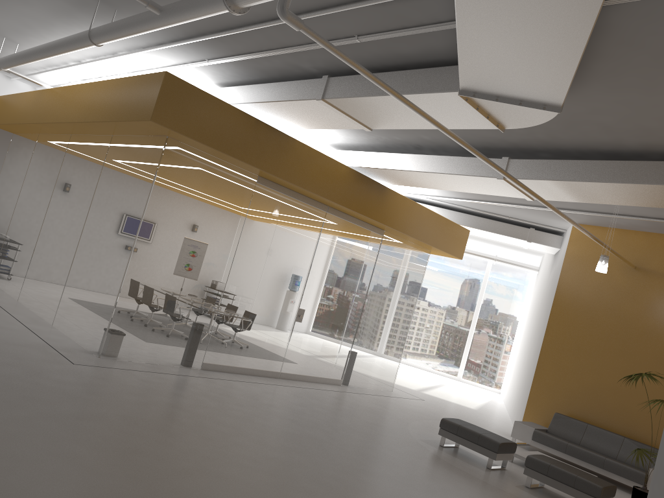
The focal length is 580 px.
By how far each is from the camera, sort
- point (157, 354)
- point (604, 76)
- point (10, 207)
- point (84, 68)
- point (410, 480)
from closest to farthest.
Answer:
1. point (604, 76)
2. point (410, 480)
3. point (157, 354)
4. point (84, 68)
5. point (10, 207)

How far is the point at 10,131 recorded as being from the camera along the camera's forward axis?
13471 millimetres

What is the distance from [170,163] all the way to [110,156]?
66.8 inches

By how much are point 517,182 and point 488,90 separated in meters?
2.03

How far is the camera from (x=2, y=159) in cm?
1353

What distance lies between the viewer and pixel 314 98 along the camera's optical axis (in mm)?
7432

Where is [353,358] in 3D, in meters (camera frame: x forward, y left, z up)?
(11.80, -0.45, -2.24)

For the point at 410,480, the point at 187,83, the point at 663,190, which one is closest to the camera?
the point at 410,480

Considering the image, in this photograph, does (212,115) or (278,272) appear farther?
(278,272)

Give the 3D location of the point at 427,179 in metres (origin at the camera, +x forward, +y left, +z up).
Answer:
(9.68, -1.61, 1.16)

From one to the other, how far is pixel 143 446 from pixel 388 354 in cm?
800

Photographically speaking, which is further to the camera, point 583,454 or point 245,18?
point 583,454

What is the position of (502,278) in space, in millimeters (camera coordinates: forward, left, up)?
(19828, -5869, -1017)

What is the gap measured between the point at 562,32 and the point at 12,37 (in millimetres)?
9546

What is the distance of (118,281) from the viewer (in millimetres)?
8172

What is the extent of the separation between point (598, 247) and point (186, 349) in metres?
8.10

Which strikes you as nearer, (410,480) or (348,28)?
(348,28)

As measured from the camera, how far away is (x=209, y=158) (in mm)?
8800

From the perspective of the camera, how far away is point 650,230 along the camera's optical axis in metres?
10.7

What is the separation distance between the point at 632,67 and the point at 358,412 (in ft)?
21.2

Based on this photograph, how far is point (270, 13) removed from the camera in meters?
6.24

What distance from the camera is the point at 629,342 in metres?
10.6

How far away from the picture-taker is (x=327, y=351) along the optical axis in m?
11.2
